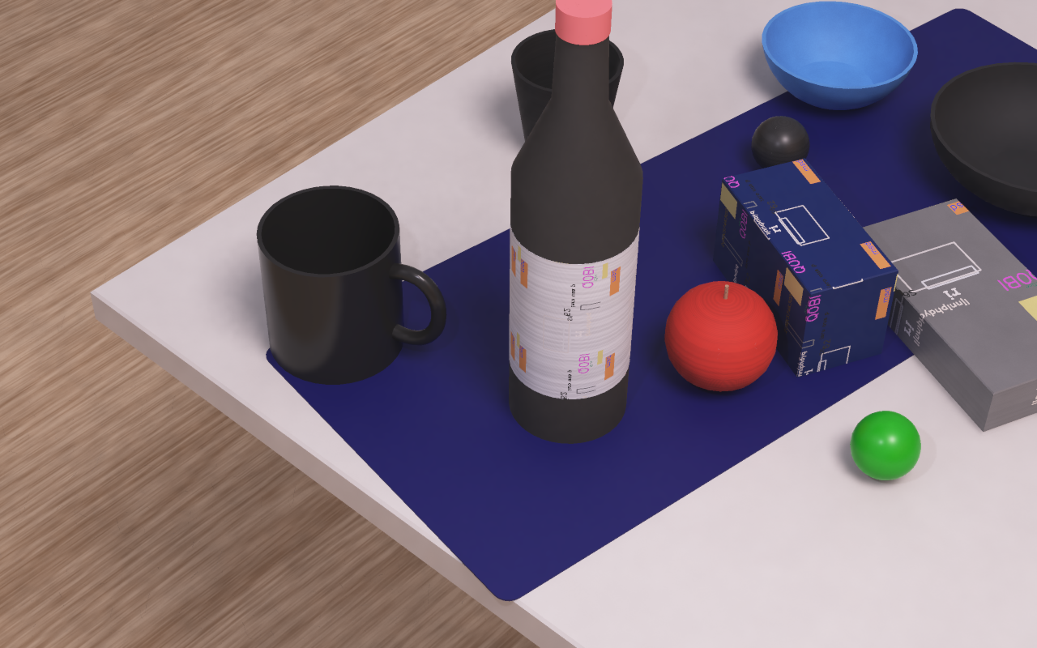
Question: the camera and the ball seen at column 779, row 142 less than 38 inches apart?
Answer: no

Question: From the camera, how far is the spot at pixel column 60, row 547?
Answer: About 77 inches from the camera.

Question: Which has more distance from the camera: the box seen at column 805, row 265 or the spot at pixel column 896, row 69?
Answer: My answer is the spot at pixel column 896, row 69.

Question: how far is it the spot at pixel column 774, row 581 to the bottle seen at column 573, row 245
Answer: Looks like 9 inches.

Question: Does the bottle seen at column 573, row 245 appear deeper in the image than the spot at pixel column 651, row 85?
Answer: no

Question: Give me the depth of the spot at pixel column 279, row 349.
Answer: It's 45 inches away.

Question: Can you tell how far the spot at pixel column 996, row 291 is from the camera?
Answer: Roughly 46 inches from the viewpoint.

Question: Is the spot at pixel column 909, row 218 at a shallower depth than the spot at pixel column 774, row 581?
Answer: no

